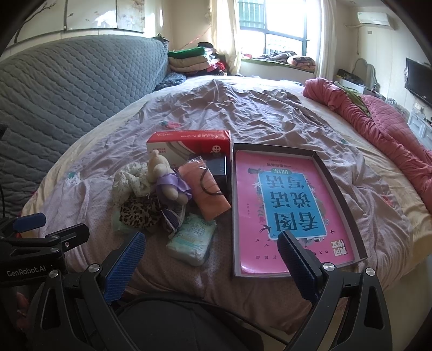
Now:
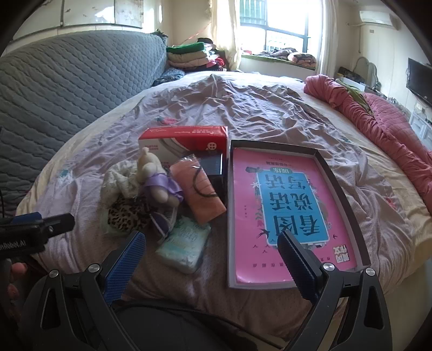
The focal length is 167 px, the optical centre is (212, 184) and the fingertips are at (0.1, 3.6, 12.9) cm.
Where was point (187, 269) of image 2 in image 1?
[196, 261]
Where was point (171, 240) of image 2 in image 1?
[180, 235]
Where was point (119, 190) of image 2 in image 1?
[131, 189]
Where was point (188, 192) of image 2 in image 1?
[196, 190]
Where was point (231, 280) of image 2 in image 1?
[237, 271]
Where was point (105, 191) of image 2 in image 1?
[117, 190]
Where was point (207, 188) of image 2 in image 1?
[213, 187]
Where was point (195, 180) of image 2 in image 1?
[202, 180]
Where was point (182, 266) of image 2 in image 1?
[192, 259]
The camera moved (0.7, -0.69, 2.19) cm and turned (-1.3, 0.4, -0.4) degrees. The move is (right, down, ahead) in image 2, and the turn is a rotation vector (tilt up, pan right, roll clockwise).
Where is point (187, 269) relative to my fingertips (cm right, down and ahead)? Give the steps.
In image 1: (196, 261)
Lens distortion: too large to triangulate
Depth: about 18.6 cm
Right of the camera: about -3.1 cm
Down from the camera: about 10.5 cm
From the fingertips = (right, down, depth) - fingertips = (-3.1, 10.5, 18.6) - (0.1, 3.6, 12.9) = (-3.2, 6.9, 5.7) cm
Between the fingers? no
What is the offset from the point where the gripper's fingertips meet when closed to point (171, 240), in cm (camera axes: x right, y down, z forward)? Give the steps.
In image 1: (180, 235)
Lens distortion: small
Without the rotation = (180, 235) rotated by (1.3, -0.4, 0.4) degrees = (179, 231)
Shift in y = 231 - 240 = -9 px, too small to triangulate
Depth: about 20.3 cm
Right of the camera: about -5.4 cm
Down from the camera: about 7.2 cm
From the fingertips = (right, down, depth) - fingertips = (-5.4, 7.2, 20.3) - (0.1, 3.6, 12.9) = (-5.5, 3.6, 7.4) cm
Between the fingers? no
